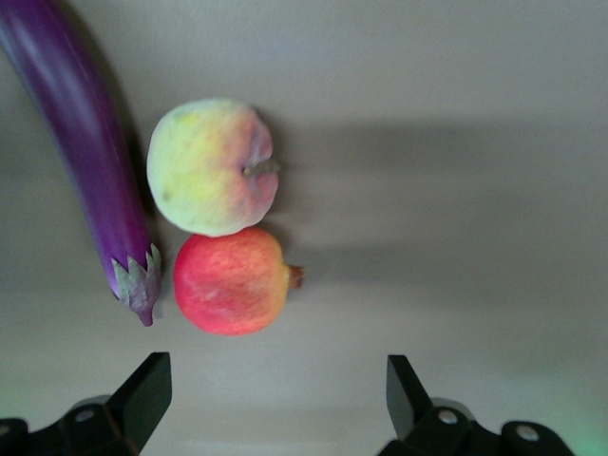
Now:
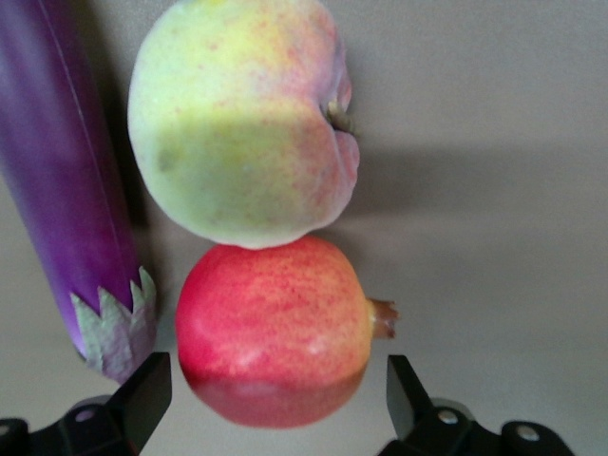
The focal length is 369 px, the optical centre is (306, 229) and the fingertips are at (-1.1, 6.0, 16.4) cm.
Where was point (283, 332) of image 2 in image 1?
[228, 280]
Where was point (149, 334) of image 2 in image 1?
[157, 285]
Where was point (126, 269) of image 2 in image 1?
[143, 245]
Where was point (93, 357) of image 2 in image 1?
[124, 297]
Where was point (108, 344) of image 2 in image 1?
[133, 289]
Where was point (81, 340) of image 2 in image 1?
[116, 287]
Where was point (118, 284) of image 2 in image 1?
[138, 254]
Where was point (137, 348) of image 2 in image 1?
[150, 292]
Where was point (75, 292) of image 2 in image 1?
[114, 258]
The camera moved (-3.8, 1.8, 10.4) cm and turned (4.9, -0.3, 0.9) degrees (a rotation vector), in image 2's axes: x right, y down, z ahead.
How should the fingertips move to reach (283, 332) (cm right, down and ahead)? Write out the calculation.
Same point in image 1: (228, 280)
Lens distortion: small
Corrected for the turn = (228, 280) rotated by (-4.9, 0.3, -0.9) degrees = (230, 314)
Parallax in x = 230 - 283 = -53 px
Pixels from centre = 230 - 306 = -76 px
Depth = (focal length · move right - pixels from centre · move ahead) / parallax = (369 · (-3.8) - (-76) · 10.4) / (-53) = (-1402.2 - (-790.4)) / (-53) = -611.8 / (-53) = 11.5 cm
Right of the camera = (x - centre x) · depth / focal length = (283 - 306) · 11.5 / 369 = -0.7 cm
Down from the camera = (y - centre y) · depth / focal length = (332 - 229) · 11.5 / 369 = 3.2 cm
Offset = (right, down, depth) - fingertips = (-0.7, 3.2, 11.5) - (-1.1, 6.0, 16.4) = (0.4, -2.8, -4.9) cm
Would closing now pinch that exact spot? no
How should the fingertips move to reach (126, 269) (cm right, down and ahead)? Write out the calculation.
Same point in image 1: (143, 245)
Lens distortion: small
Corrected for the turn = (143, 245) rotated by (-4.9, 0.3, -0.9) degrees = (145, 279)
Parallax in x = 145 - 126 = 19 px
Pixels from centre = 145 - 306 = -161 px
Depth = (focal length · move right - pixels from centre · move ahead) / parallax = (369 · (-3.8) - (-161) · 10.4) / 19 = (-1402.2 - (-1674.4)) / 19 = 272.2 / 19 = 14.3 cm
Right of the camera = (x - centre x) · depth / focal length = (126 - 306) · 14.3 / 369 = -7.0 cm
Down from the camera = (y - centre y) · depth / focal length = (269 - 229) · 14.3 / 369 = 1.6 cm
Offset = (right, down, depth) - fingertips = (-7.0, 1.6, 14.3) - (-1.1, 6.0, 16.4) = (-5.9, -4.4, -2.1) cm
Would closing now pinch that exact spot? no
